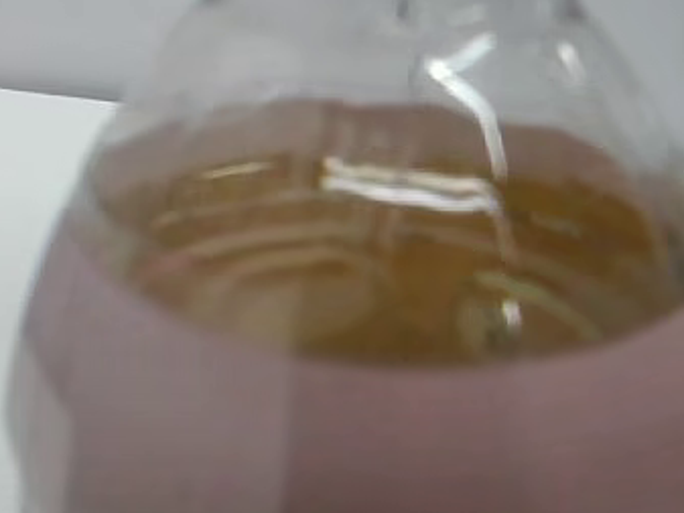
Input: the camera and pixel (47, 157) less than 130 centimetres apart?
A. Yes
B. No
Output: A
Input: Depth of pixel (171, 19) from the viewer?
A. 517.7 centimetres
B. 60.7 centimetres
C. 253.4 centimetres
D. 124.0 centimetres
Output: B
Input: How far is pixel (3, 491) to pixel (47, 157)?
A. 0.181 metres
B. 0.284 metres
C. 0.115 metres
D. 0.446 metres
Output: B
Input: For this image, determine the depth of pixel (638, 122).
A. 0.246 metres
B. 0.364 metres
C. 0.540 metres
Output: C
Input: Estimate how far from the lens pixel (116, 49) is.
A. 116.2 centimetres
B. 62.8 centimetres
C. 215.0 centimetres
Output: B
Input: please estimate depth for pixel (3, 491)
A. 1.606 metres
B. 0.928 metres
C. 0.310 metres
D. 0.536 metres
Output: C
